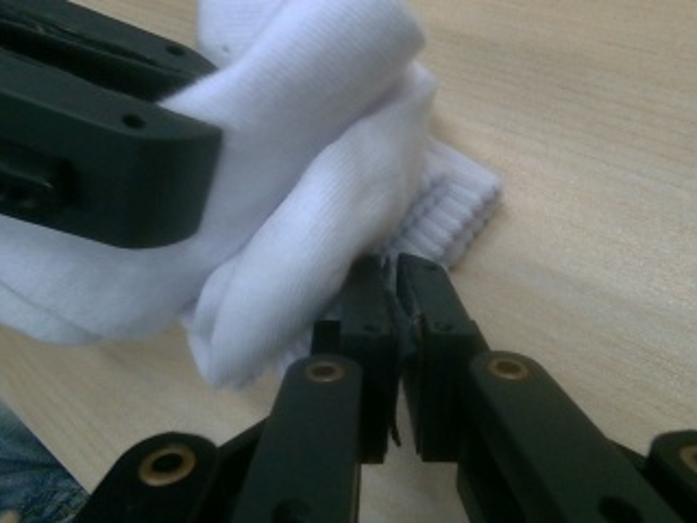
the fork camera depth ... not found
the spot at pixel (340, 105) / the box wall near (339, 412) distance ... not in the image
